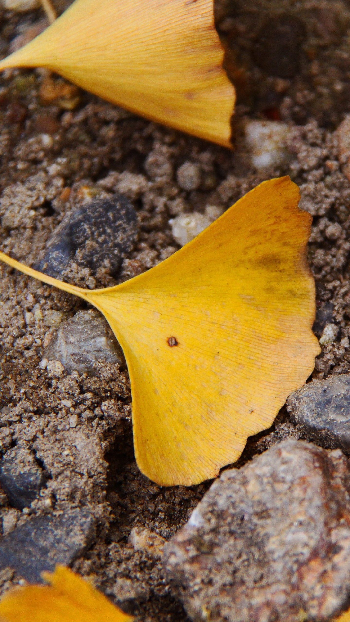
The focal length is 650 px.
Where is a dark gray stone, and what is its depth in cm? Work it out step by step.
Pixel: (92, 237)
Edges: (37, 269), (134, 212)
Span in pixels = √((134 − 37)² + (269 − 212)²) = 113 px
True span ≈ 2.3 cm
Depth = focal length × true span ÷ span in pixels = 650 × 2.3 ÷ 113 = 13.2 cm
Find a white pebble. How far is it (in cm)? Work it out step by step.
Pixel: (266, 142)
Edges: (263, 120), (271, 165)
Span in pixels = √((271 − 263)² + (165 − 120)²) = 46 px
True span ≈ 1.0 cm
Depth = focal length × true span ÷ span in pixels = 650 × 1.0 ÷ 46 = 14.1 cm
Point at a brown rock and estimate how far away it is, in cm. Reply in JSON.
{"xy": [147, 542], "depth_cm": 11.1}
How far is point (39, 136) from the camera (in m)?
0.14
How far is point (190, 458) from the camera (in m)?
0.12
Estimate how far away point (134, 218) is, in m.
0.14
